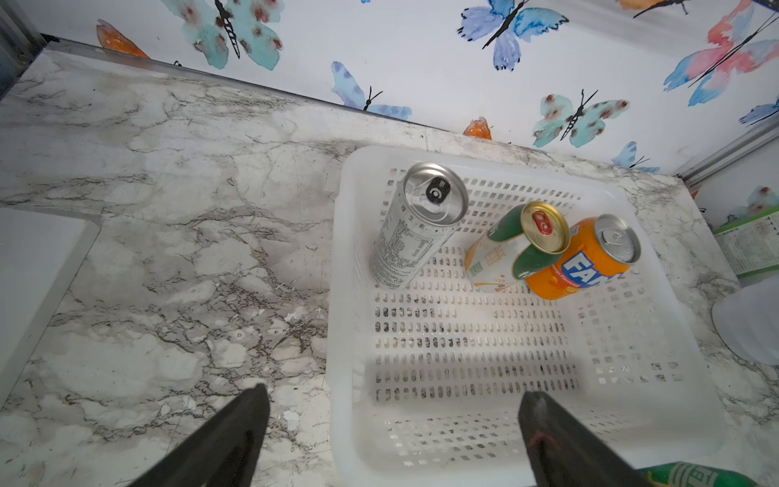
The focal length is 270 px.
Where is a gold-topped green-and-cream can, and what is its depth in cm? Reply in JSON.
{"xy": [526, 242], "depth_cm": 25.3}
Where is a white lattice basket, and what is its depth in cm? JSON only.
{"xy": [439, 350], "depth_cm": 30.2}
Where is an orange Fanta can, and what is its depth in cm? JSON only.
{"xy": [604, 251], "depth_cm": 26.4}
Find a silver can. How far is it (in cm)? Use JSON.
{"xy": [428, 205], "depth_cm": 19.8}
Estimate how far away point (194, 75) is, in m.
0.387
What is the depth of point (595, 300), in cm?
32.9
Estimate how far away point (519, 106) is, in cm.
44.5
